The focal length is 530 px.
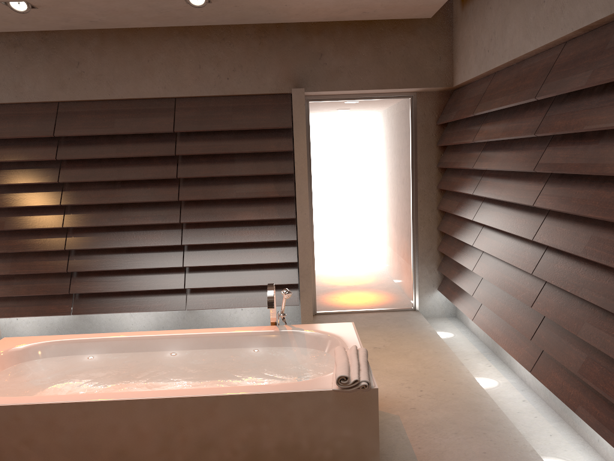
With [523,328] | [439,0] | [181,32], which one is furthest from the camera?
[181,32]

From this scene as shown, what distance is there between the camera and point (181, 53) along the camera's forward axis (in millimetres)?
4380

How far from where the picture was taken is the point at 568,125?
2504mm

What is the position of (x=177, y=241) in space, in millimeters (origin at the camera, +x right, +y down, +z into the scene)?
(-1097, 94, 4516)

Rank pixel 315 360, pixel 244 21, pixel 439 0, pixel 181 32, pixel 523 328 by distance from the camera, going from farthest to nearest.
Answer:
pixel 181 32 > pixel 244 21 > pixel 439 0 > pixel 523 328 > pixel 315 360

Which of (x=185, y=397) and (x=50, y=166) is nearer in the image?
(x=185, y=397)

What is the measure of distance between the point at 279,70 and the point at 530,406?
311cm

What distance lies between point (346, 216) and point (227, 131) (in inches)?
51.6

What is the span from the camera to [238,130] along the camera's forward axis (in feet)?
14.8

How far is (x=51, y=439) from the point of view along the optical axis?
218 centimetres

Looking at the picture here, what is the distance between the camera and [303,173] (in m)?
4.28

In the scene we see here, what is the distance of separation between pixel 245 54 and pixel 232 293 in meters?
2.02

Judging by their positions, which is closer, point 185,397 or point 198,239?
point 185,397

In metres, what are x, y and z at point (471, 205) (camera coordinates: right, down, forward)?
(1.25, -0.19, 4.04)

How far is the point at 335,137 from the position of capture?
4.78m

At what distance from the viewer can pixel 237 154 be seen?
4518 millimetres

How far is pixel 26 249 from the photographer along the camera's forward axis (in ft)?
14.7

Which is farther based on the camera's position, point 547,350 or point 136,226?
point 136,226

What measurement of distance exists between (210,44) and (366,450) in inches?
135

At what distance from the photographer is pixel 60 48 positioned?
4352 millimetres

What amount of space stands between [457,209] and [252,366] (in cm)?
237

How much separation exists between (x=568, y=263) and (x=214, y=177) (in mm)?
2883

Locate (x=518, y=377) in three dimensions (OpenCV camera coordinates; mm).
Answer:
(1434, 992, 3598)
